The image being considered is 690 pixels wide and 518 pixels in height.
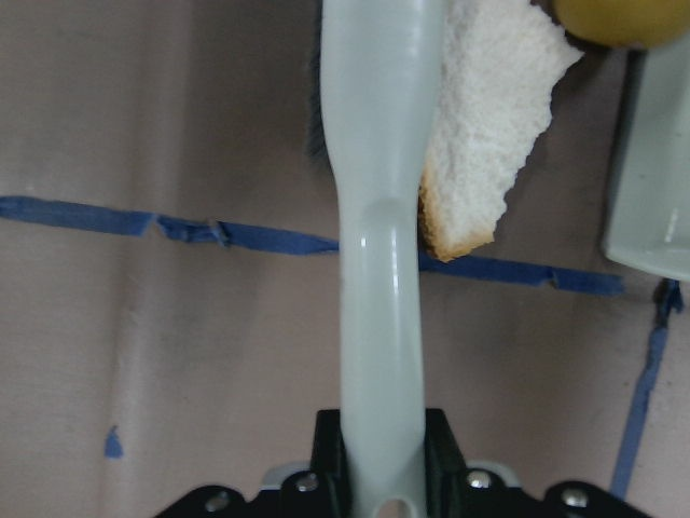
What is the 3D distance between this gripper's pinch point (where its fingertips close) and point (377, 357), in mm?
37

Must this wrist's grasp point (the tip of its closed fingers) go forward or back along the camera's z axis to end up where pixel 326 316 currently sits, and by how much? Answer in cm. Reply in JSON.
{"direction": "forward", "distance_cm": 6.0}

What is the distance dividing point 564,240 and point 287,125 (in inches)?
5.25

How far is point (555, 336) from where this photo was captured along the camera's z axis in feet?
0.77

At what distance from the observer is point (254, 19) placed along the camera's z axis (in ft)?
0.65

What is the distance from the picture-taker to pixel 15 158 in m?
0.20

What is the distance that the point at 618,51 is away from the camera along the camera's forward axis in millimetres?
218

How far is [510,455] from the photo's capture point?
240 mm

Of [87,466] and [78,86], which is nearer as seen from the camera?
[78,86]

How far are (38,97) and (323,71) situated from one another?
0.12 m

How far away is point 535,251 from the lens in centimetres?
22.7

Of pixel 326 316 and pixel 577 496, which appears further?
pixel 326 316

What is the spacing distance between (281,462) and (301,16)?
0.19 meters

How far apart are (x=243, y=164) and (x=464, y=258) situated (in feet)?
0.34

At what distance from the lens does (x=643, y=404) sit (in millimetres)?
245

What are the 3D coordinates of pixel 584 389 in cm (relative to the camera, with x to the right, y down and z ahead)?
(11.4, 6.1, 24.0)

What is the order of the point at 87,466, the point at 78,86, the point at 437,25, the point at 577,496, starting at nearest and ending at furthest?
the point at 577,496
the point at 437,25
the point at 78,86
the point at 87,466

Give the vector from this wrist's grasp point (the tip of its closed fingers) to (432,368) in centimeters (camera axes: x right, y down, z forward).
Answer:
(2.7, -0.8, 6.9)

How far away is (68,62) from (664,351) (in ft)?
0.96

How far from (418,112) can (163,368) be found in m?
0.15

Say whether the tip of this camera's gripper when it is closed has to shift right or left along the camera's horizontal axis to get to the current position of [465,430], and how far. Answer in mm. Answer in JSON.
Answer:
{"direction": "right", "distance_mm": 43}

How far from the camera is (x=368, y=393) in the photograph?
0.14 m

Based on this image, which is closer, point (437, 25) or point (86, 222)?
point (437, 25)

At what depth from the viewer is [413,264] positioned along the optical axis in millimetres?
147

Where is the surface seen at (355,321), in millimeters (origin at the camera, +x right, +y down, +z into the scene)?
(2, 17, 143)

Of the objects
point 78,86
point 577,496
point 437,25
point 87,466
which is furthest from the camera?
point 87,466

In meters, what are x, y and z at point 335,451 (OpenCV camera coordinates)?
(-0.003, 0.050, 0.131)
